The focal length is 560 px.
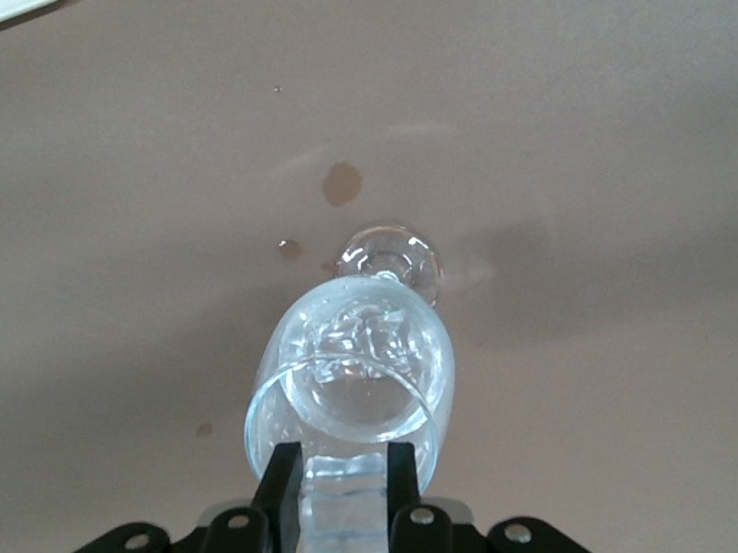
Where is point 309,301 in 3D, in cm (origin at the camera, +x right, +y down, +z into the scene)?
(-2.0, 0.8, 19.5)

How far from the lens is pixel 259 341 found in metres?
0.39

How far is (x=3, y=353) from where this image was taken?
0.42m

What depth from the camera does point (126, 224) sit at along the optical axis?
378mm

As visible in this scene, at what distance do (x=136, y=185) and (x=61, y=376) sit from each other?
6.30 inches

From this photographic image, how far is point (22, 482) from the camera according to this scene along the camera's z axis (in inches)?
17.60

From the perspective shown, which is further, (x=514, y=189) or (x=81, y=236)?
(x=81, y=236)

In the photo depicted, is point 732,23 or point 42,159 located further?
point 42,159

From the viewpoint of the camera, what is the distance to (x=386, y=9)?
0.32m

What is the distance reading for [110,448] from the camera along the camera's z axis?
16.86 inches

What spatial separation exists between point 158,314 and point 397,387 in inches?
10.32

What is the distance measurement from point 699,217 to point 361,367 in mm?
262

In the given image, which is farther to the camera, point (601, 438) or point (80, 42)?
point (601, 438)

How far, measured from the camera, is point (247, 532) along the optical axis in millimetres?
114

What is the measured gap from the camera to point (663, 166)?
328mm

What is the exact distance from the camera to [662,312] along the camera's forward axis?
0.35m

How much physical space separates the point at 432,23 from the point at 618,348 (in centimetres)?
23.6

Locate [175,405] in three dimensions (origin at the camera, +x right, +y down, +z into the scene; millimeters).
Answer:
(-141, 94, 411)

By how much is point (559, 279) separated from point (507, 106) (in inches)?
4.46

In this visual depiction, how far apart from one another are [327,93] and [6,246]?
0.823 feet

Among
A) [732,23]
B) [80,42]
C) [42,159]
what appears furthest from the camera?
[42,159]

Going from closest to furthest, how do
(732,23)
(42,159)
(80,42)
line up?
(732,23), (80,42), (42,159)

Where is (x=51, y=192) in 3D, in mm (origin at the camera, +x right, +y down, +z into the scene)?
(-214, -57, 378)
